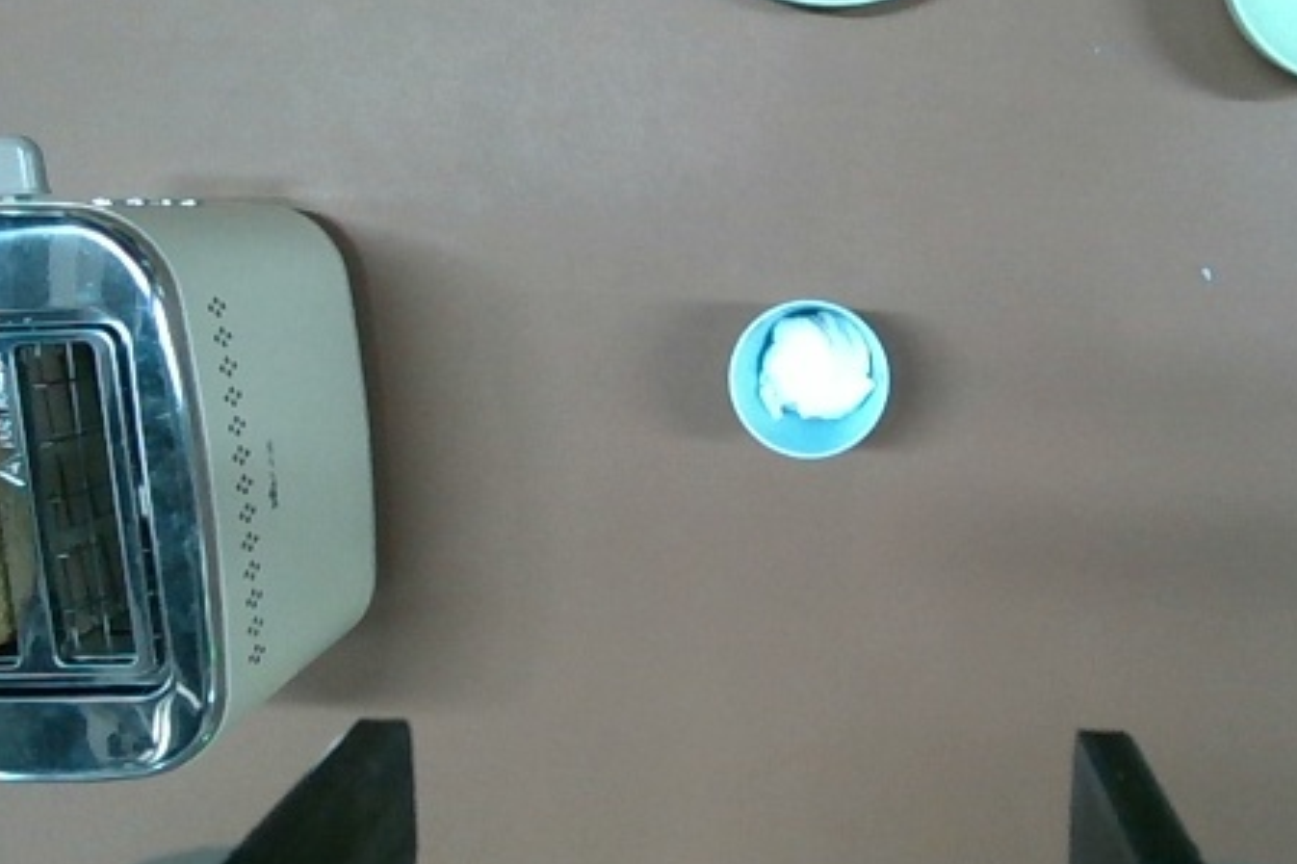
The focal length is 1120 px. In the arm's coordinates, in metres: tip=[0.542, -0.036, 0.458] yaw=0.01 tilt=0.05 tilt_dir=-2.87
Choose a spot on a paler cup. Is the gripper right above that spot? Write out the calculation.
Paler cup: at (813, 379)
Spot straight below the gripper: (836, 402)
Offset right in the picture ≈ -0.012 m
Offset up in the picture ≈ 0.012 m
Picture right, in the arm's axes = (cos(yaw), sin(yaw)) = (cos(0.01), sin(0.01)) = (1.000, 0.010)
Picture up, in the arm's axes = (-sin(yaw), cos(yaw)) = (-0.010, 1.000)
Move = offset right * picture right + offset up * picture up = -0.012 * (1.000, 0.010) + 0.012 * (-0.010, 1.000) = (-0.012, 0.012) m
Goal = tip + move = (0.542, -0.036) + (-0.012, 0.012) = (0.530, -0.024) m
Length of the move = sqrt((-0.012)^2 + 0.012^2) = 0.017 m
Lined up (within 0.02 m)? 0.017 < 0.02, so yes
